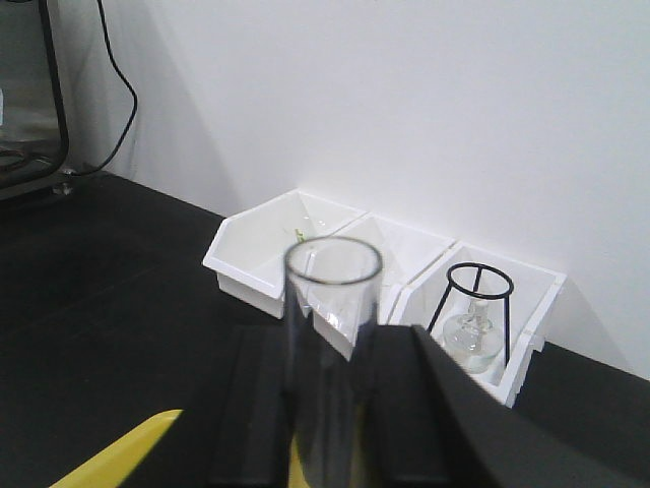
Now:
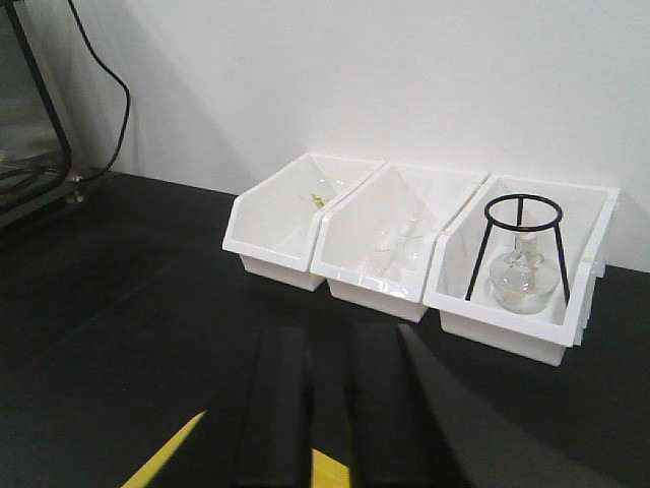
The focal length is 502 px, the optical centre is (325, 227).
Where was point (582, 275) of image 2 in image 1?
[522, 344]
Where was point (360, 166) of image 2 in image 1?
[342, 211]
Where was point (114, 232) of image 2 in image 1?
[96, 229]
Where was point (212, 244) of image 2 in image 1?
[193, 258]
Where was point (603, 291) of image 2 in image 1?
[539, 364]
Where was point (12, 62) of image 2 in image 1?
[33, 52]
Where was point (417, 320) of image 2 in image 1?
hidden
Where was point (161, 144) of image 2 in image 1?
[158, 154]
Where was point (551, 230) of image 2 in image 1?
[502, 300]
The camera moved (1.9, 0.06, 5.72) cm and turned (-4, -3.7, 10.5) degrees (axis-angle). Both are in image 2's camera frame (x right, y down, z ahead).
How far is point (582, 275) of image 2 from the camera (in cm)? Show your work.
Same point in image 1: (522, 344)
Lens distortion: small
Without the rotation = (522, 344) rotated by (4, 3.7, -10.5) degrees = (573, 269)
Disparity in x = 573 - 582 = -9 px, too small to triangulate
Depth by eye ~ 49.8 cm
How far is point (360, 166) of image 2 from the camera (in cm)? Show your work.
Same point in image 1: (342, 211)
Lens distortion: small
Without the rotation = (342, 211) rotated by (4, 3.7, -10.5) degrees = (368, 170)
Disparity in x = 368 - 360 = 8 px, too small to triangulate
Depth by eye ~ 81.2 cm
